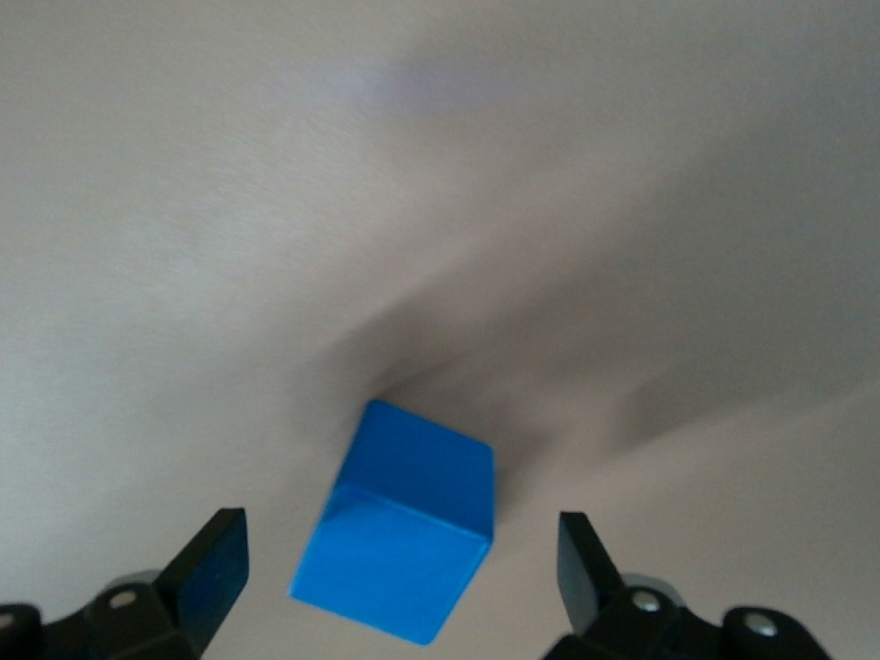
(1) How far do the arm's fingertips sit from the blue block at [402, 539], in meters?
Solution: I'd put it at 0.014m.
